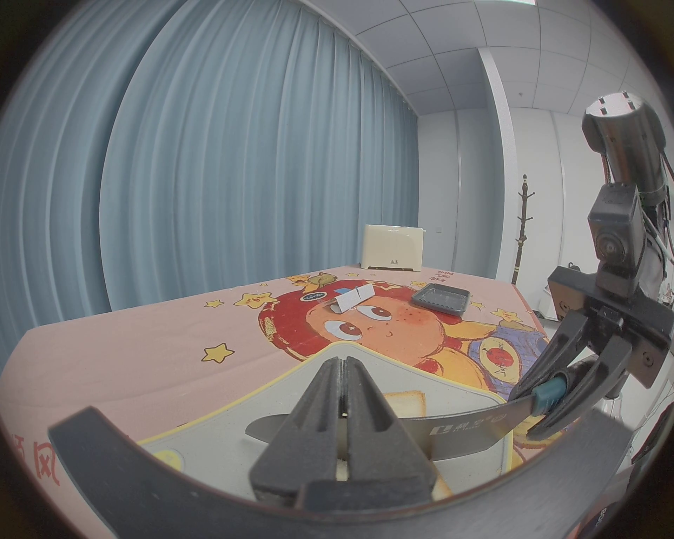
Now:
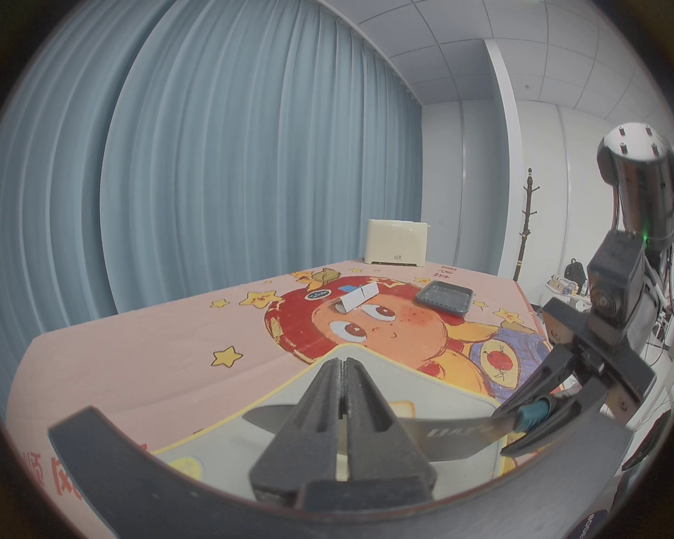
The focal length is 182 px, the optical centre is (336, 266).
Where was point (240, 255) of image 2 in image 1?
[237, 261]
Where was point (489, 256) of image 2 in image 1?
[486, 263]
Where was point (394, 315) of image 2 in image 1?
[390, 316]
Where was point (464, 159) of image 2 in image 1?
[460, 167]
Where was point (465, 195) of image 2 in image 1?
[461, 203]
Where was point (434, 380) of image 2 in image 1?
[433, 377]
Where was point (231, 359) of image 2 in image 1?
[222, 355]
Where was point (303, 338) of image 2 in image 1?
[297, 336]
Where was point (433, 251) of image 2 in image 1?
[429, 258]
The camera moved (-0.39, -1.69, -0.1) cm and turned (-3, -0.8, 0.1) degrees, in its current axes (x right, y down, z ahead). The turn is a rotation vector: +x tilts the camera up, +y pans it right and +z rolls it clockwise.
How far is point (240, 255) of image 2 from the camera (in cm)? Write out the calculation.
Match in image 1: (237, 261)
Lens distortion: too large to triangulate
Depth ≈ 83.6 cm
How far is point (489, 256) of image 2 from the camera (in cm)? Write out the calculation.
Match in image 1: (486, 263)
Lens distortion: too large to triangulate
Depth ≈ 191.0 cm
